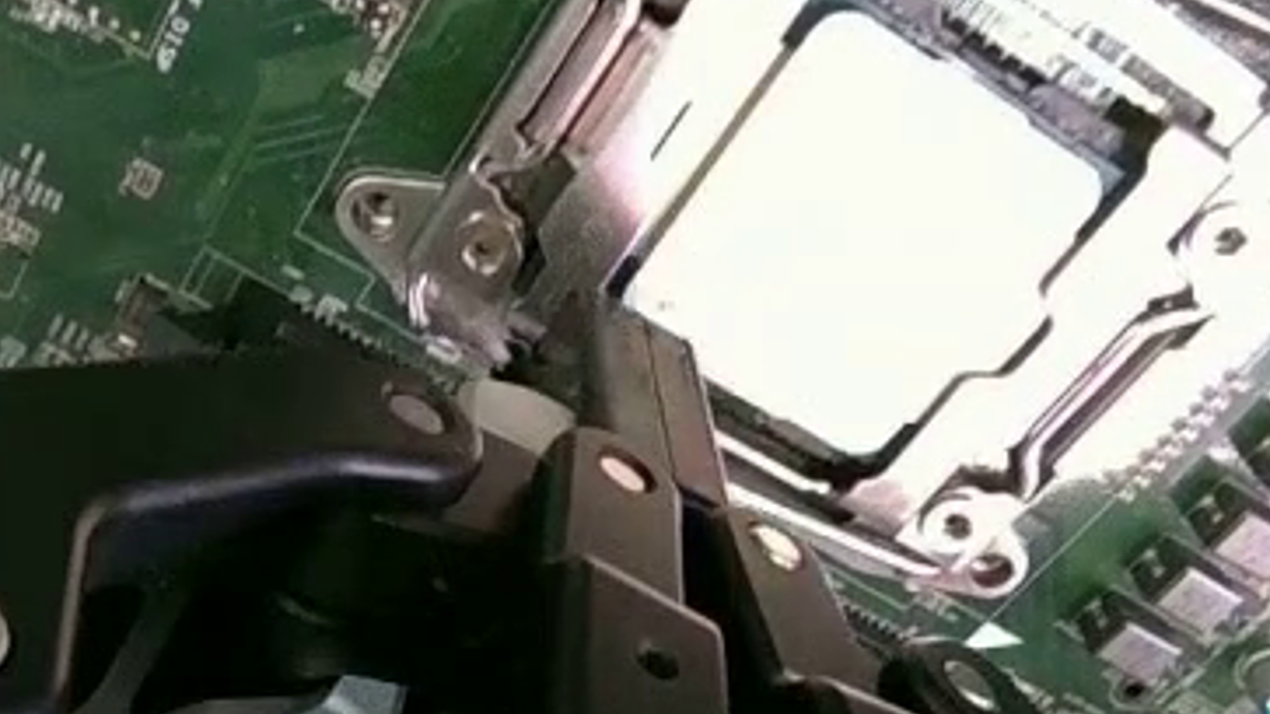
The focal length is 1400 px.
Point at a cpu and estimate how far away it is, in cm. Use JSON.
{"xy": [883, 239], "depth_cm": 15.4}
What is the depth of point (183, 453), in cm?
9.4
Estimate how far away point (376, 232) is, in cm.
16.5
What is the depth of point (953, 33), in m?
0.145
